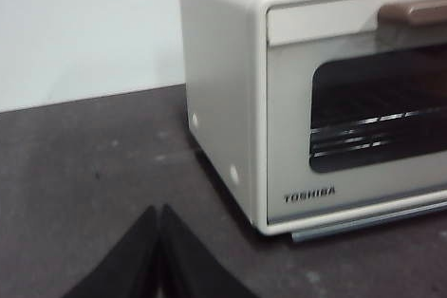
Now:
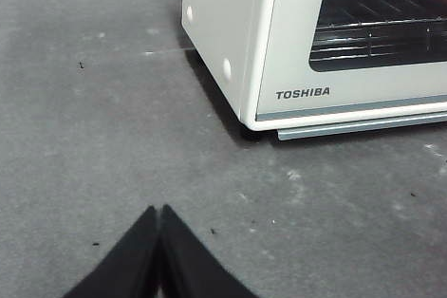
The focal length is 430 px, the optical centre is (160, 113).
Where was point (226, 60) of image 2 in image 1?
[232, 166]
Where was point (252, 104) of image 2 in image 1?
[262, 211]
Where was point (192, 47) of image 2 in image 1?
[200, 149]
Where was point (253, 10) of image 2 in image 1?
[250, 125]
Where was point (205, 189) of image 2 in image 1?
out of view
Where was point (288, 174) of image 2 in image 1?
[308, 276]
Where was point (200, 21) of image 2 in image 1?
[205, 128]
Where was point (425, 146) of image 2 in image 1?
[441, 234]
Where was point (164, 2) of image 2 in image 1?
[171, 104]
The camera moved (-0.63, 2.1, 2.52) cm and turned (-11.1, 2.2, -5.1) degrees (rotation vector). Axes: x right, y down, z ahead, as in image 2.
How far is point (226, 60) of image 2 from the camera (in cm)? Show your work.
In image 1: (232, 166)
Lens distortion: small
With the camera's turn undone = (232, 166) rotated by (11.1, -2.2, 5.1) degrees = (213, 88)
Parallax in y = 88 − 60 = 28 px
Pixels from centre = 88 − 113 = -25 px
Depth = (focal length × move down − pixels from centre × move ahead) ÷ parallax = (430 × 2.1 − (-25) × 2.52) ÷ 28 = (903 − (-63)) ÷ 28 = 966 ÷ 28 = 34.5 cm
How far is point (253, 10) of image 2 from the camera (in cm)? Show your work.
In image 1: (250, 125)
Lens distortion: small
With the camera's turn undone = (250, 125) rotated by (11.1, -2.2, 5.1) degrees = (236, 49)
Parallax in y = 49 − 10 = 39 px
Pixels from centre = 49 − 113 = -64 px
Depth = (focal length × move down − pixels from centre × move ahead) ÷ parallax = (430 × 2.1 − (-64) × 2.52) ÷ 39 = (903 − (-161.28)) ÷ 39 = 1064.28 ÷ 39 = 27.3 cm
